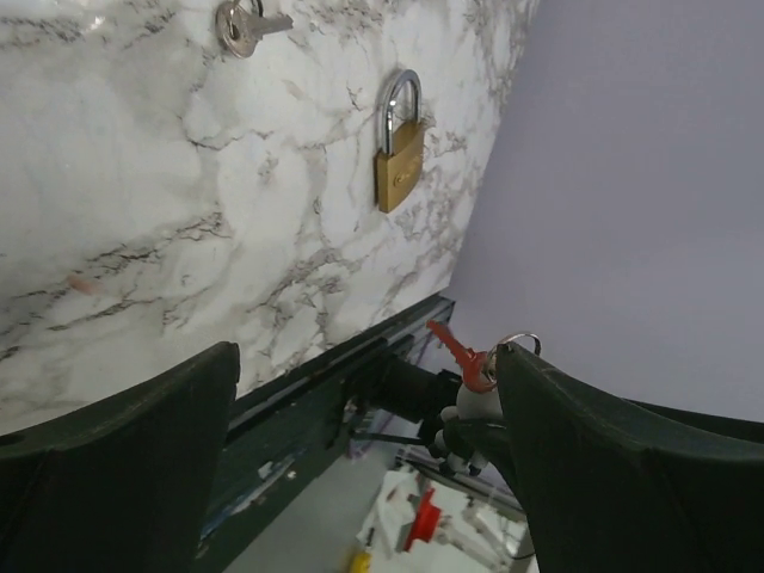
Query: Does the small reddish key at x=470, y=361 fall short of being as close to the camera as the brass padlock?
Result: no
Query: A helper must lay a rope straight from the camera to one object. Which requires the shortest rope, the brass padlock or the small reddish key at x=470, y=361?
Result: the small reddish key
